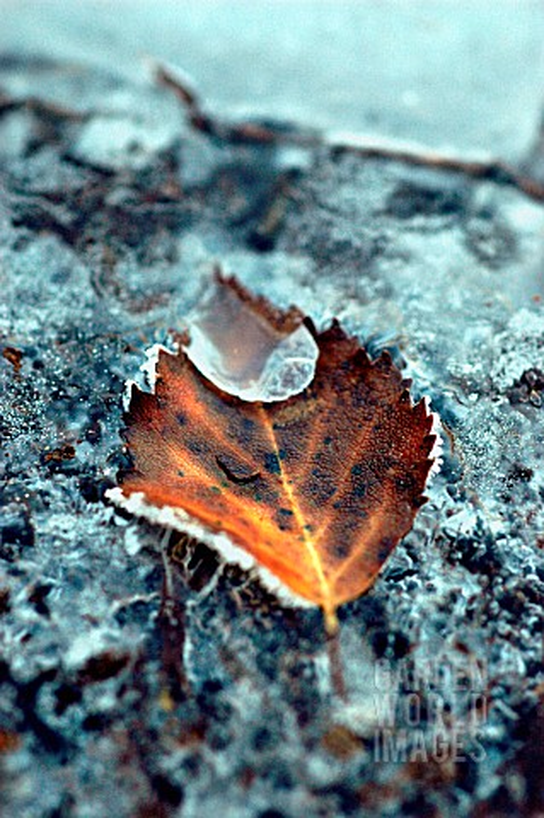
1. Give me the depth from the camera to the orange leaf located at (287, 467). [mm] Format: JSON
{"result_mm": 130}
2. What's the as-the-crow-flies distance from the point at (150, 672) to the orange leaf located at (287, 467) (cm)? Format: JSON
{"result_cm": 2.7}
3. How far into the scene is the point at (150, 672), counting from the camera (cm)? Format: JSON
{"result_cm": 11.9}
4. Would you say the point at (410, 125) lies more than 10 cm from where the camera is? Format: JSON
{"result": true}
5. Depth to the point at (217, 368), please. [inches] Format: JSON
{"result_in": 5.6}
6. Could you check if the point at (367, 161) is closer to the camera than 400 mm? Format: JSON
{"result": true}
